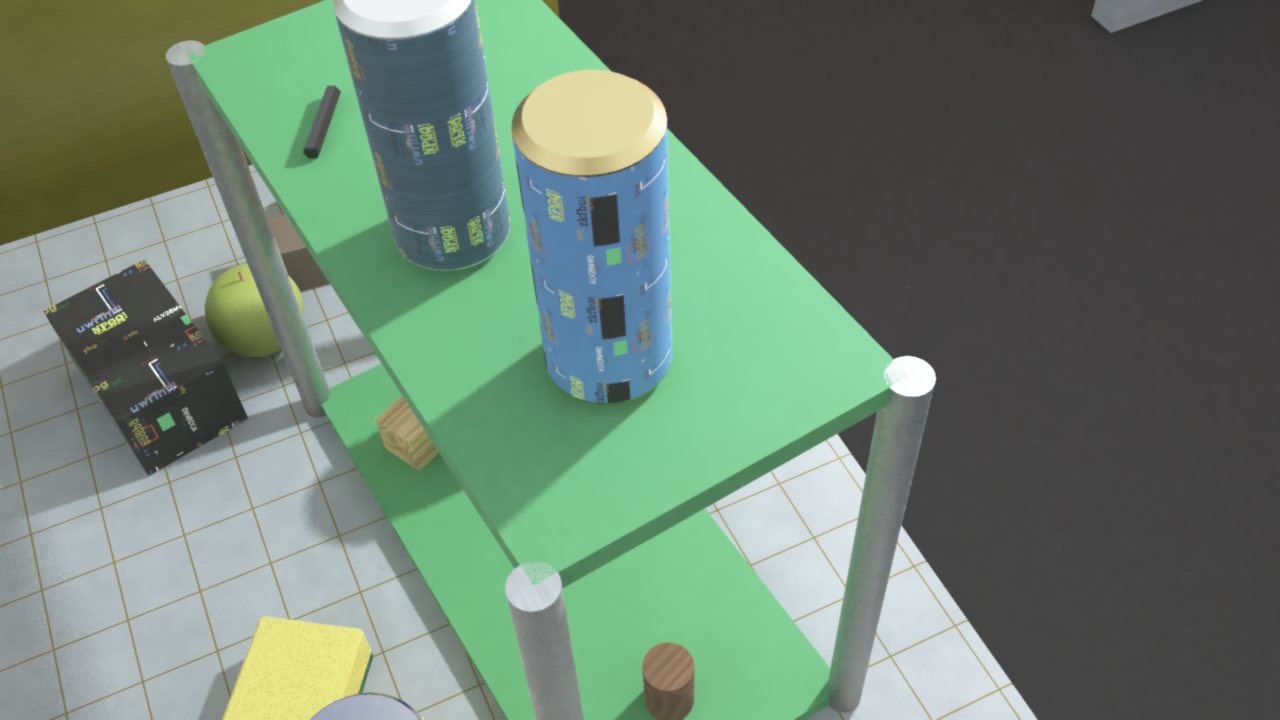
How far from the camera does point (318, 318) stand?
0.978 meters

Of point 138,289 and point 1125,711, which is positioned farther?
point 1125,711

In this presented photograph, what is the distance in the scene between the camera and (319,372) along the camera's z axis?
891mm

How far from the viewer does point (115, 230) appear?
1044 millimetres

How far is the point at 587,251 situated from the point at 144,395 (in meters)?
0.509

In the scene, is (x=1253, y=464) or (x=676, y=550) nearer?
(x=676, y=550)

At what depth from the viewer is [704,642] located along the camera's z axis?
78.7cm

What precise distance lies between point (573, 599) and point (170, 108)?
22.71 inches

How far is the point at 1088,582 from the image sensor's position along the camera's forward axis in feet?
5.573

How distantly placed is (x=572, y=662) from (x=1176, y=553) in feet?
4.640

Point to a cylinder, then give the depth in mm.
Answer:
[668, 681], 725 mm

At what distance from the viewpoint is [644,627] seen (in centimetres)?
79.4

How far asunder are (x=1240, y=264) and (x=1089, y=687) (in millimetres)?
801

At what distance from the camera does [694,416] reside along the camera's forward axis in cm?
52.4

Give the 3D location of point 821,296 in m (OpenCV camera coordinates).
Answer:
(0.079, -0.028, 0.562)

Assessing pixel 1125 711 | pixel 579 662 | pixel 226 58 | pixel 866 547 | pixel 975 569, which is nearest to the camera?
pixel 866 547

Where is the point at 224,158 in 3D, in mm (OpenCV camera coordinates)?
(-233, -113, 728)

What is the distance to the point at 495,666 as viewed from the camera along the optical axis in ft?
2.564
